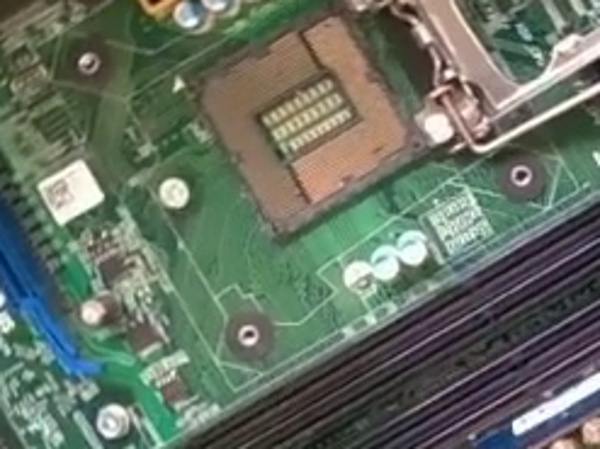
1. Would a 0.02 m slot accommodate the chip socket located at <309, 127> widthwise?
no
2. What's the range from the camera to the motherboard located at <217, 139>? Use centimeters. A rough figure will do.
22
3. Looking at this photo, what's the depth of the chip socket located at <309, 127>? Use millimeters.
226
